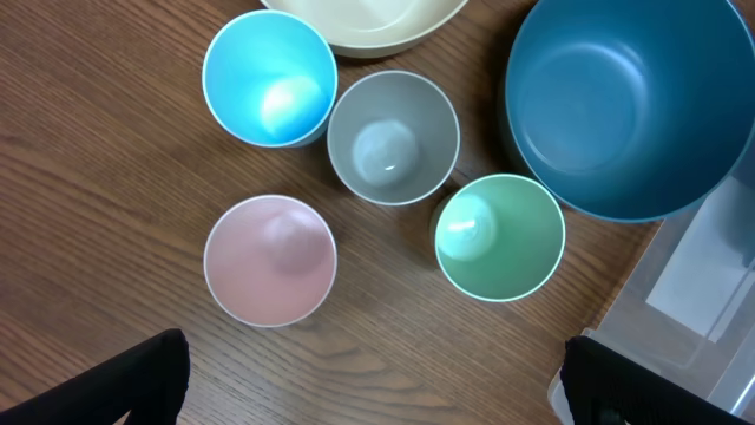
(1) How far laterally do the gripper fingers have to travel to be aligned with the pink cup at [269, 260]?
Solution: 84 mm left.
(2) How far does the hand need to go straight ahead to be even with the pink cup at [269, 260]?
Solution: Close to 177 mm.
